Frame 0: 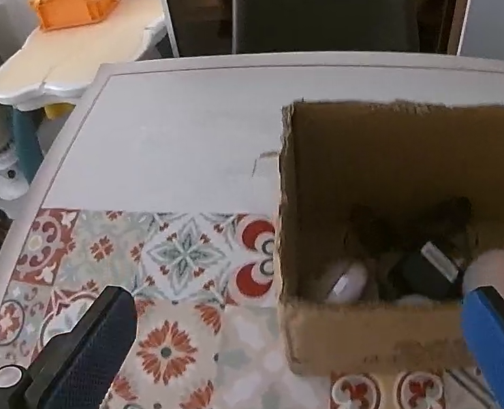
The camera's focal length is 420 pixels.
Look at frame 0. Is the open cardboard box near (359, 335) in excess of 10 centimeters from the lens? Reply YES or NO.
YES
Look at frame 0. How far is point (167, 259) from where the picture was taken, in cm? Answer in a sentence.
Point (167, 259) sits about 39.9 centimeters away.
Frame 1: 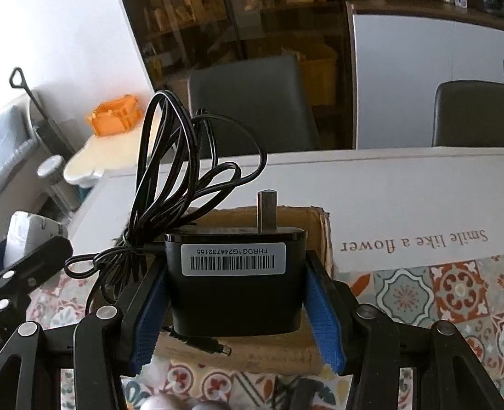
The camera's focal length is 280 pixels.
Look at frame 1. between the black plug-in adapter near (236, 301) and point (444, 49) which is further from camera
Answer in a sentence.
I'd go with point (444, 49).
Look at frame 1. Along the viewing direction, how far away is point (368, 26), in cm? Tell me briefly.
73.3 centimeters, roughly.
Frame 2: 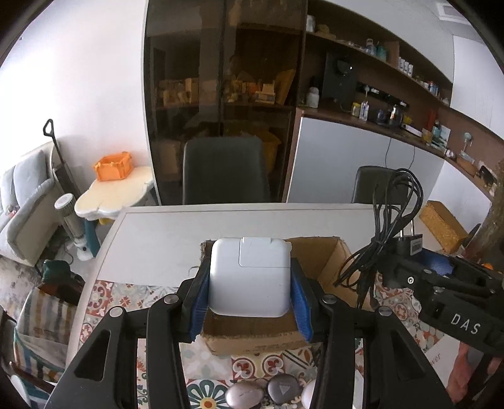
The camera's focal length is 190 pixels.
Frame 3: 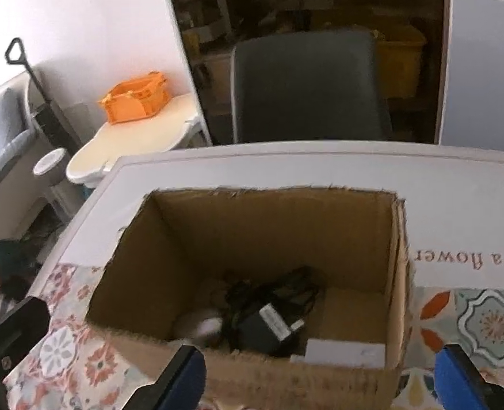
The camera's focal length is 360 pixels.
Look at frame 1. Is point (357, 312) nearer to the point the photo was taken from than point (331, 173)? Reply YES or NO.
YES
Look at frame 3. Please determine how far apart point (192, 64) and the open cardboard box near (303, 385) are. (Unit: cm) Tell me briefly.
119.4 centimeters or so.
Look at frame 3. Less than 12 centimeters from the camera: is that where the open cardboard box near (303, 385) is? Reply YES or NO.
NO
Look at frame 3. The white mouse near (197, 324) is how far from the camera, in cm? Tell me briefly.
Depth: 35.0 centimeters.
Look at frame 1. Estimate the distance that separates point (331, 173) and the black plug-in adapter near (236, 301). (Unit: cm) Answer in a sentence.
They're about 49.0 centimeters apart.
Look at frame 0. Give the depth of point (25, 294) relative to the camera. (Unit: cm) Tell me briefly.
Approximately 38.9 centimeters.
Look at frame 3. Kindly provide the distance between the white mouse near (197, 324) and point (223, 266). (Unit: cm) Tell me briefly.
Looks like 7.1 centimeters.
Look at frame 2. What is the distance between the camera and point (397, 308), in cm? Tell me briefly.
Roughly 33.4 centimeters.
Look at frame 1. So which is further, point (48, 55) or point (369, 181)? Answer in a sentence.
Point (48, 55) is further.
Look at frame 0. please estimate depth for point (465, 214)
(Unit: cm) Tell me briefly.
Around 33.1 centimeters.
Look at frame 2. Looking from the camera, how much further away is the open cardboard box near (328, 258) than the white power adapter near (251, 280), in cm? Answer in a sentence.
Depth difference is 23.6 centimeters.
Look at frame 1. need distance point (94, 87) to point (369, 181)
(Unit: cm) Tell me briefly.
About 170.8 centimeters apart.
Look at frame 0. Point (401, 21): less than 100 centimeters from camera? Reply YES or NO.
YES
